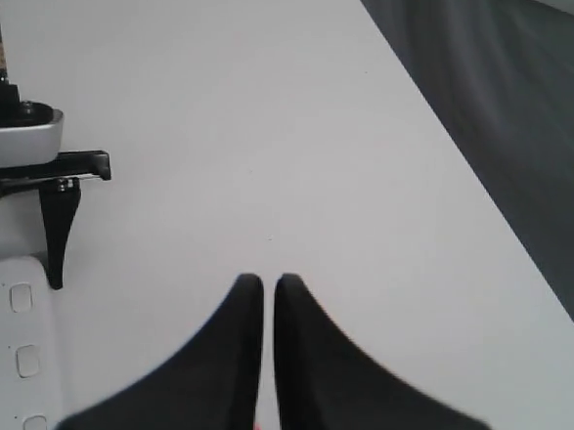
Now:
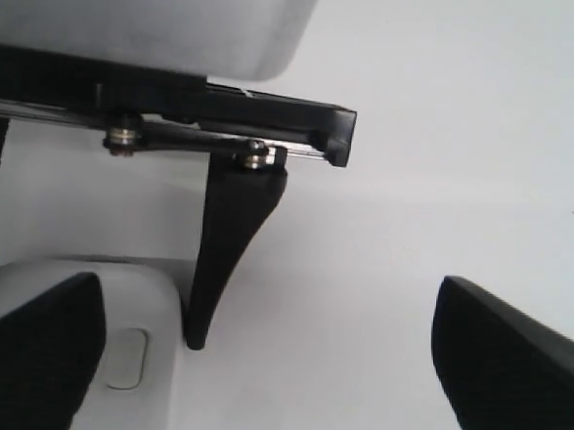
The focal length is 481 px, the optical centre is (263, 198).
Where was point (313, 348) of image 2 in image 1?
[124, 274]
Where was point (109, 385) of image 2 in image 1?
[15, 311]
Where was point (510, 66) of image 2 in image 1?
[207, 101]
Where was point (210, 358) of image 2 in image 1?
[68, 294]
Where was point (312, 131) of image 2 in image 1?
[88, 166]
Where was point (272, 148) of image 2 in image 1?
[70, 179]
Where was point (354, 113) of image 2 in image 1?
[106, 153]
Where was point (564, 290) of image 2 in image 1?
[246, 212]
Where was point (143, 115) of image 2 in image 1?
[0, 180]
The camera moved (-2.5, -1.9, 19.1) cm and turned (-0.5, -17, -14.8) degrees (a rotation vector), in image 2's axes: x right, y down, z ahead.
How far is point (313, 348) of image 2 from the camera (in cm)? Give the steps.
Match in image 1: (124, 274)
Lens distortion: small
Corrected for the turn = (124, 274) rotated by (0.5, 17, 14.8) degrees = (256, 248)
Parallax in y = 248 - 348 = -100 px
Pixels from centre = 248 - 198 = 50 px
Depth = (focal length · move down - pixels from centre · move ahead) / parallax = (481 · (-1.9) - 50 · 19.1) / (-100) = (-913.9 - 955) / (-100) = -1868.9 / (-100) = 18.7 cm
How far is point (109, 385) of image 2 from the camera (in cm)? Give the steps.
Match in image 1: (15, 311)
Lens distortion: small
Corrected for the turn = (15, 311) rotated by (0.5, 17, 14.8) degrees = (157, 252)
Parallax in y = 252 - 385 = -133 px
Pixels from centre = 252 - 198 = 54 px
Depth = (focal length · move down - pixels from centre · move ahead) / parallax = (481 · (-1.9) - 54 · 19.1) / (-133) = (-913.9 - 1031.4) / (-133) = -1945.3 / (-133) = 14.6 cm
